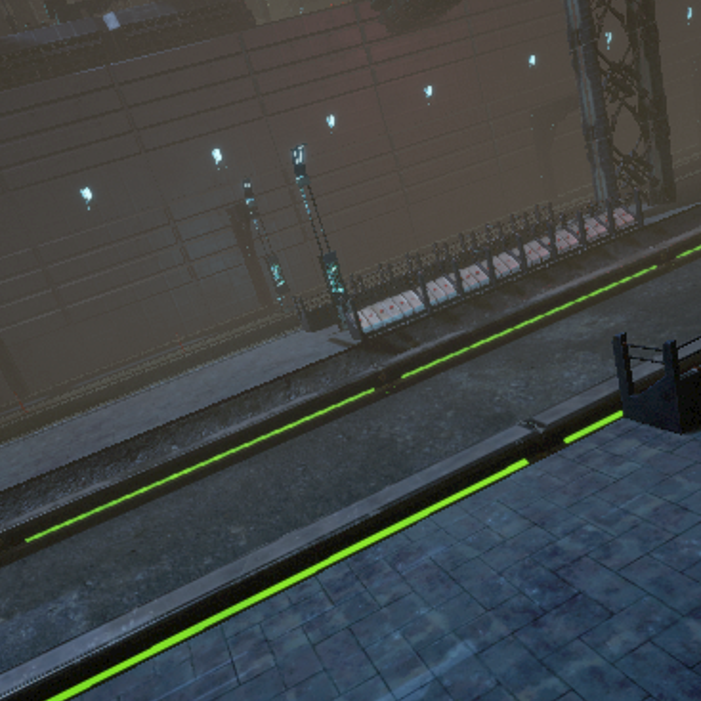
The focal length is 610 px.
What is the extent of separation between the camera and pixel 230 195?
100 ft

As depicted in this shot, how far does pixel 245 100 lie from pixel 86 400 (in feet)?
53.1

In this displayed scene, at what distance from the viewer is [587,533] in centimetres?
653

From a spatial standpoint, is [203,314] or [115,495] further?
[203,314]

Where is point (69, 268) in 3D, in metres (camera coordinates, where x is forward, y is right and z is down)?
(28.41, -12.65, -3.50)

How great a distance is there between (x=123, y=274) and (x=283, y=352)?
42.3ft

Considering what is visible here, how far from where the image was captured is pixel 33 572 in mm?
12584

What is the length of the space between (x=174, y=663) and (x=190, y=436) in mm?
10089

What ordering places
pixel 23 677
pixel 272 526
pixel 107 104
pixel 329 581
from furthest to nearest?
pixel 107 104 → pixel 272 526 → pixel 23 677 → pixel 329 581

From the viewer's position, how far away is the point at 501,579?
20.5 ft

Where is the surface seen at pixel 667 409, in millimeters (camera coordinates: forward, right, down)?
(7976, 4196, 823)

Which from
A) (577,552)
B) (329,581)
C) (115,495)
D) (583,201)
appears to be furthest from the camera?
(583,201)

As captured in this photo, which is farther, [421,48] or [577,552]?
[421,48]

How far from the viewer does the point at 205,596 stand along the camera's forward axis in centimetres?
833

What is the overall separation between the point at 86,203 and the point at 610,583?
2834 cm

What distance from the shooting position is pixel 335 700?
5331 millimetres

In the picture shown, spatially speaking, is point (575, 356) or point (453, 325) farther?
point (453, 325)

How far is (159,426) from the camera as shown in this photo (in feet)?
53.4

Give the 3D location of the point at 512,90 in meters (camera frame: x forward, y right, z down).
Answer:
(35.45, 8.98, -14.00)

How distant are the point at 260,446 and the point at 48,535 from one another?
5240mm

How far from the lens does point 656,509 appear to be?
6.58m

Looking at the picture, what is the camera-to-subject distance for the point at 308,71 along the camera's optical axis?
102ft

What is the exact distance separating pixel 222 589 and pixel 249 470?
5.90 metres
